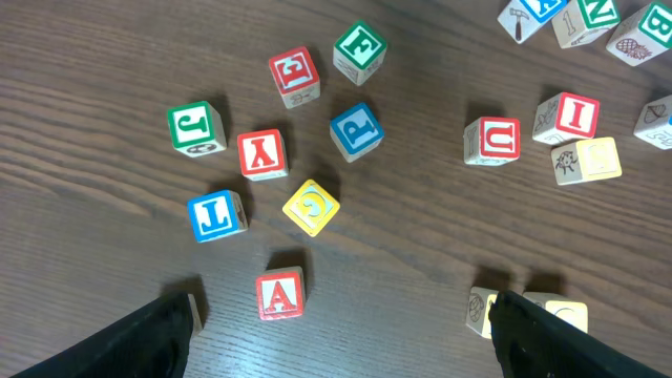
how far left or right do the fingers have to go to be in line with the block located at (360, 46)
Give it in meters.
right by 0.017 meters
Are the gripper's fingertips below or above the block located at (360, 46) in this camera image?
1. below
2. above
1.
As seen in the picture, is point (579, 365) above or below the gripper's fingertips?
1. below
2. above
1.
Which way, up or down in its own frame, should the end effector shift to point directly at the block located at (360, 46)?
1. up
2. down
1.
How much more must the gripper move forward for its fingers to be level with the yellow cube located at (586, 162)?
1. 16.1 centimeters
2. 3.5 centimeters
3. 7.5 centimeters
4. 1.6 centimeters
1.
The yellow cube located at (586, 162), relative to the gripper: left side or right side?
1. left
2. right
2.
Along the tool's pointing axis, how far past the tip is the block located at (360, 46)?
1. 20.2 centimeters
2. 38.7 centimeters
1.
